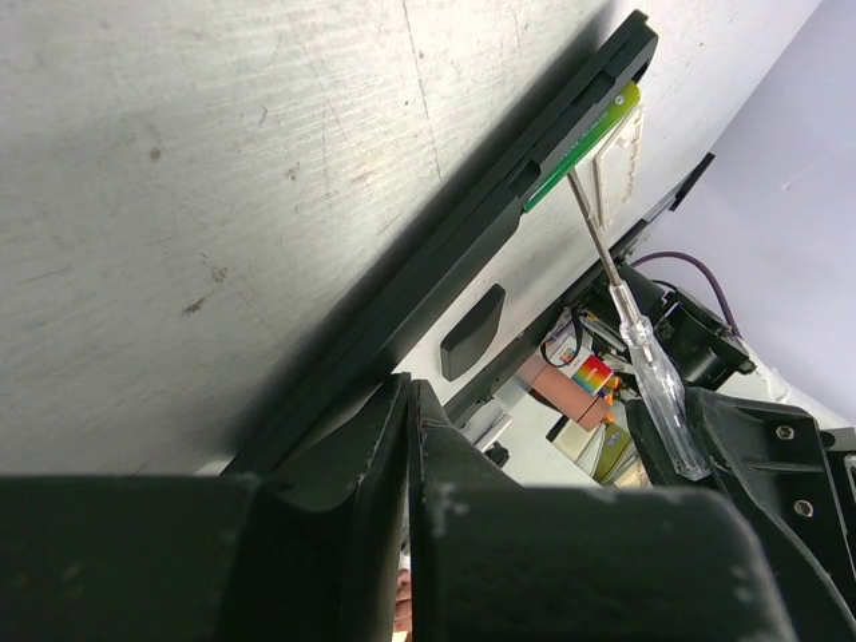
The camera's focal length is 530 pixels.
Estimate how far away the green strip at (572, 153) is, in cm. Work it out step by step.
Physical span ≈ 3.7 cm
Edges: (534, 192), (637, 89)
Span in the image = √((637 - 534)² + (192 - 89)²) = 146 px
Distance = focal length · physical span / span in the image = 530 · 3.7 / 146 = 13.4 cm
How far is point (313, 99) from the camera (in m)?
0.07
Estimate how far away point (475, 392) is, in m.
0.41
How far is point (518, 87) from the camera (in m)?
0.12
